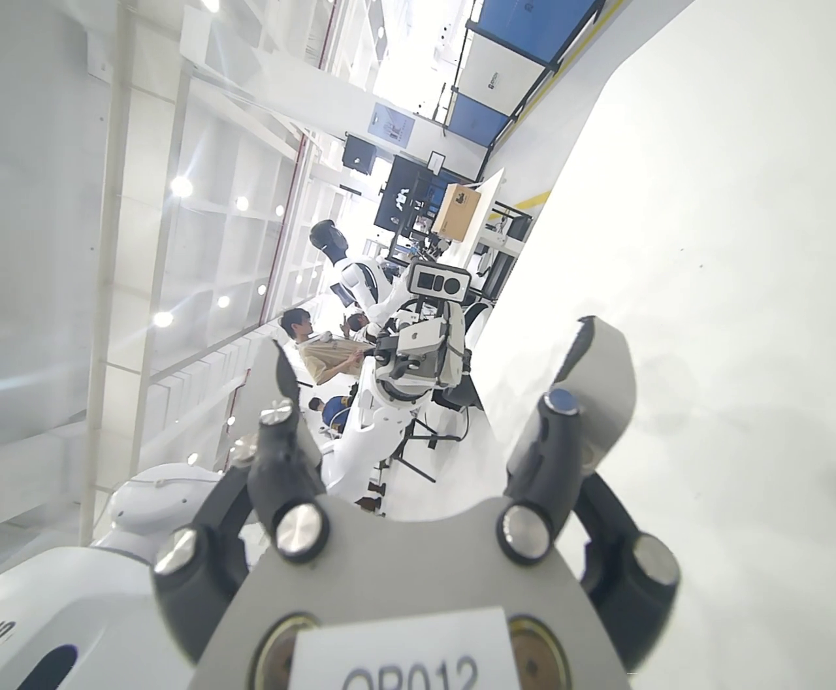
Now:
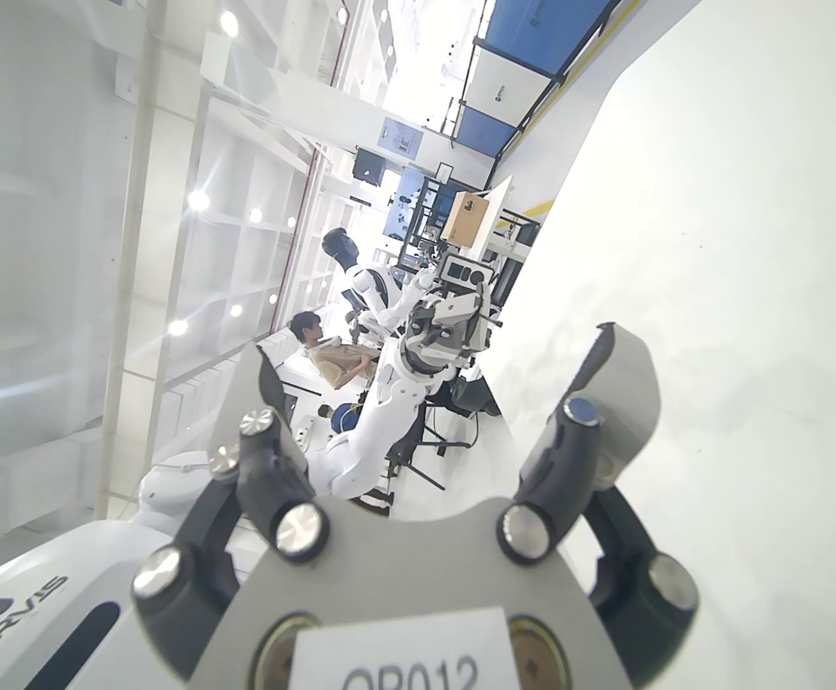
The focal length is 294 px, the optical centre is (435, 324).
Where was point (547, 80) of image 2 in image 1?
[541, 67]
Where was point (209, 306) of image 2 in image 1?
[196, 297]
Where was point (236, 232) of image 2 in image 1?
[222, 221]
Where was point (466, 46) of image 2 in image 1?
[459, 29]
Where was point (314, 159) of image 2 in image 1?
[302, 145]
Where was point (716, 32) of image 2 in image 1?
[718, 29]
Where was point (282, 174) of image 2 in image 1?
[269, 161]
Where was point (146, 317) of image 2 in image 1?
[128, 308]
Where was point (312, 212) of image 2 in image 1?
[301, 200]
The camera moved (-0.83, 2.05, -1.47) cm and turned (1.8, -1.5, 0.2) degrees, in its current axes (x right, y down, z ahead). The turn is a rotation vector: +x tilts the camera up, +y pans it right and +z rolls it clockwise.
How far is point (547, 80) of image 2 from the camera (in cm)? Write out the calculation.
Match in image 1: (541, 67)
Lens distortion: small
Without the rotation = (541, 67) rotated by (-1.8, 1.5, -0.2) degrees = (546, 80)
Parallax in x = 546 − 547 = -1 px, too small to triangulate
Depth by eye ≈ 319.4 cm
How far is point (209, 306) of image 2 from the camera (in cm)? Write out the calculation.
Match in image 1: (196, 297)
Lens distortion: small
Without the rotation = (196, 297) rotated by (-1.8, 1.5, -0.2) degrees = (209, 308)
Parallax in y = 308 − 306 = 2 px, too small to triangulate
Depth by eye ≈ 412.5 cm
